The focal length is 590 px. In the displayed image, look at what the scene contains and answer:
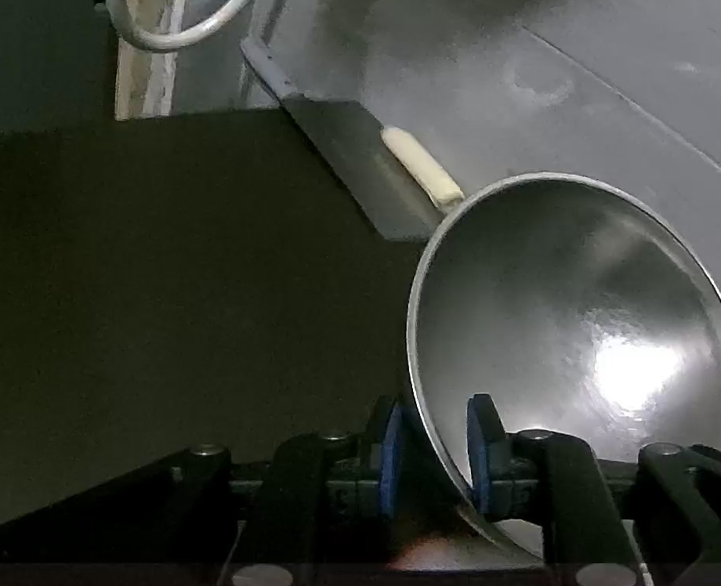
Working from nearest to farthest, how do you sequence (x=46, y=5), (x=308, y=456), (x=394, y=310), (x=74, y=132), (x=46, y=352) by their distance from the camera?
(x=308, y=456), (x=46, y=352), (x=394, y=310), (x=74, y=132), (x=46, y=5)

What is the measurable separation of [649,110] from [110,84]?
0.670 m

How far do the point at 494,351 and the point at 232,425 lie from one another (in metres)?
0.124

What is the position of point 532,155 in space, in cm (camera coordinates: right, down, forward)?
(10.8, -8.7, 35.3)

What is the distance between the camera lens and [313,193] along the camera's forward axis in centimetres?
38.3

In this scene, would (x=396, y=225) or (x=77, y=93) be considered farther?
(x=77, y=93)

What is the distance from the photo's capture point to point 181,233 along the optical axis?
0.324 m

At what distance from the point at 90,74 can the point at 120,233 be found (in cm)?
78.5

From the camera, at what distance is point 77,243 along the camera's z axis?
0.295 m

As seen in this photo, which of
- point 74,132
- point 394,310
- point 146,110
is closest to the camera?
point 394,310

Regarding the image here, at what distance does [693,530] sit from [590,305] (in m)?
0.135

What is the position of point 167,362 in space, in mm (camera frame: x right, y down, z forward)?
(-90, 32, 261)

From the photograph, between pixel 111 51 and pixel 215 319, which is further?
pixel 111 51

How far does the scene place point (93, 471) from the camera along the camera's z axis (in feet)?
0.696

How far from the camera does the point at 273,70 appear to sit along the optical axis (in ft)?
1.534

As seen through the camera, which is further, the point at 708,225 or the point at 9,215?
the point at 9,215

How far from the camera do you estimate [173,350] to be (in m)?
0.267

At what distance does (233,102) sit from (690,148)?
1.840 ft

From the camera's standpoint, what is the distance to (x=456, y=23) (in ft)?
1.243

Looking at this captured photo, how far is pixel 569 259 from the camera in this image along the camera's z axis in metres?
0.191

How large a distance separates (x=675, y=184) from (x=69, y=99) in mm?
997

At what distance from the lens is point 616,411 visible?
0.599 ft

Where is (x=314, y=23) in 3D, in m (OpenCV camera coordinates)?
(-0.050, -0.257, 0.524)
